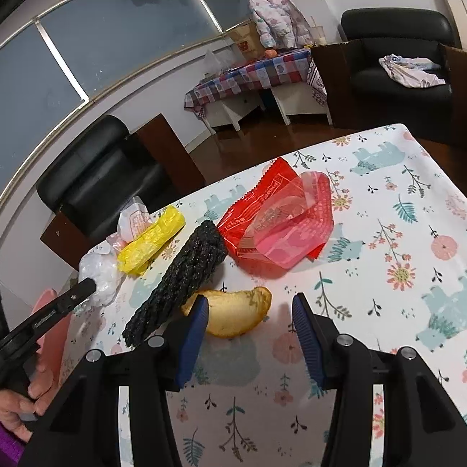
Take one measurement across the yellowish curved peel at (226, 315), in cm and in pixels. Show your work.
True span ≈ 3.3 cm
Edge pixels: (225, 291), (228, 338)
Apparent span = √((228 − 225)² + (338 − 291)²) = 47 px
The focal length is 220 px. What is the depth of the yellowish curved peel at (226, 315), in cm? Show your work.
Distance from the camera = focal length × true span / apparent span = 220 × 3.3 / 47 = 15.4 cm
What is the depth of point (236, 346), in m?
0.142
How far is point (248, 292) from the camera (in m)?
0.151
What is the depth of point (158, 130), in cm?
97.5
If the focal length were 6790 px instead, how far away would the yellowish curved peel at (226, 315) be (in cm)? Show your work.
Distance from the camera = focal length × true span / apparent span = 6790 × 3.3 / 47 = 476.7 cm
